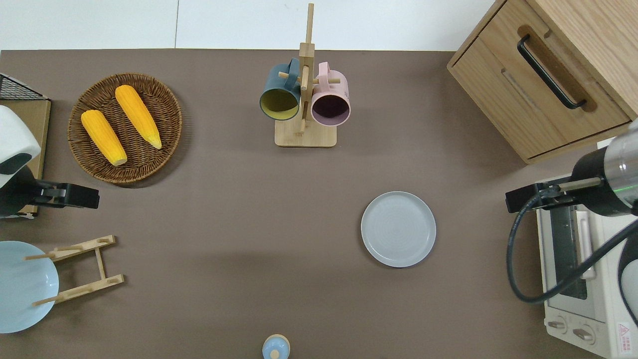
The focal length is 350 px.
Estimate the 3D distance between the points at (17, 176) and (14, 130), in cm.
7.0
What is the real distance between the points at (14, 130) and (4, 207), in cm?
10.0
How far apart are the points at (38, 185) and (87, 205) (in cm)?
6.0
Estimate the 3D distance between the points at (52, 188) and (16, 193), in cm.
5.1
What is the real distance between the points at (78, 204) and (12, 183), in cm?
7.7
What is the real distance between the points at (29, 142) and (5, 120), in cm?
3.4
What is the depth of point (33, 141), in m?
0.365
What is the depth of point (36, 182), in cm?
42.7
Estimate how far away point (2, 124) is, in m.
0.358
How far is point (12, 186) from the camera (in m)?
0.393
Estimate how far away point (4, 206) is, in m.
0.393
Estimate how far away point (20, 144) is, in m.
0.357
